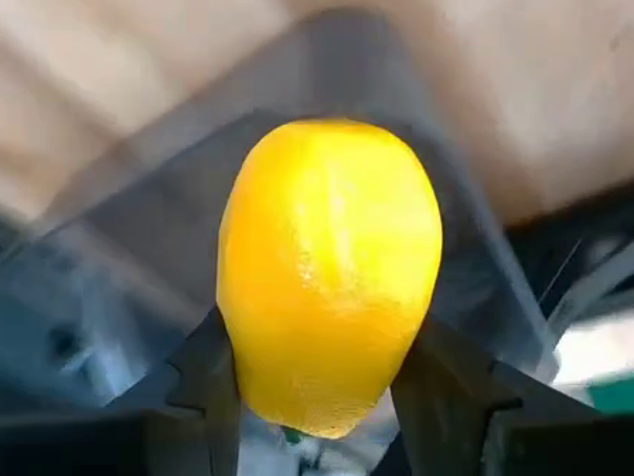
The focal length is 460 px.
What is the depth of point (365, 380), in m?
0.084
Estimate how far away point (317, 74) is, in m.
0.163
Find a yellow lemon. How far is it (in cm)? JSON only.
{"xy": [329, 244], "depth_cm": 7.5}
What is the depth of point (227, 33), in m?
0.155
